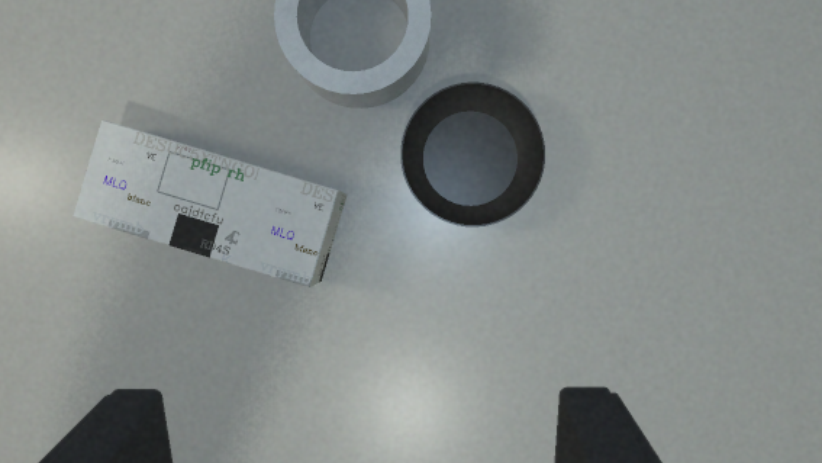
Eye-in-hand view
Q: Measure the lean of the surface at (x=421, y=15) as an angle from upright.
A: 90 degrees.
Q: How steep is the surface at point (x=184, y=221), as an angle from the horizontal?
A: 0 degrees.
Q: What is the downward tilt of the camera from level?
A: 89 degrees.
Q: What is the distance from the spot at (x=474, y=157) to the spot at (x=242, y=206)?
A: 172 mm.
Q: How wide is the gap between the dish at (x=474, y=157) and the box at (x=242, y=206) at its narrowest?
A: 45 mm.
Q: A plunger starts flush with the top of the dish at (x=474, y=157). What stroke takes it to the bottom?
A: 24 mm.
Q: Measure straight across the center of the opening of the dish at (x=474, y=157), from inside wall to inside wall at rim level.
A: 101 mm.
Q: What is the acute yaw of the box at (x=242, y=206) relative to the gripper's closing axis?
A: 17 degrees.
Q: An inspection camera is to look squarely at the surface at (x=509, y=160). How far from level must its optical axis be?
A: 89 degrees.
